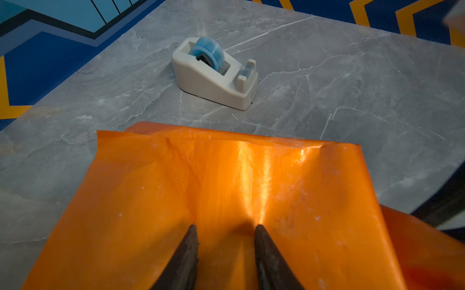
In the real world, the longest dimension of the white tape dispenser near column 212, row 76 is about 11.9 centimetres.
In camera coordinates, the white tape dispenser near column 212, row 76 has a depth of 21.0 centimetres.
